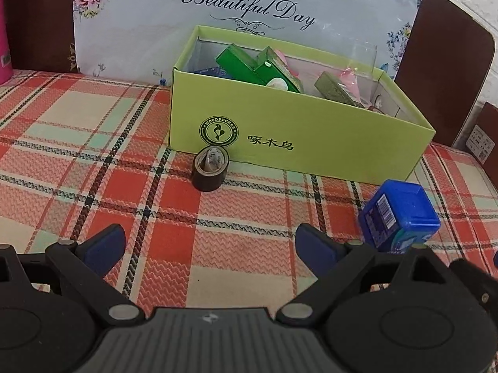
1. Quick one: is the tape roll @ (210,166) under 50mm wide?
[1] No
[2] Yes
2
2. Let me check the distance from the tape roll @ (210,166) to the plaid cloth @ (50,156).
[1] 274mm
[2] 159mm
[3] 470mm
2
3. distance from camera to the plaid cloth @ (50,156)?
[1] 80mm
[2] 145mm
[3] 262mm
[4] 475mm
3
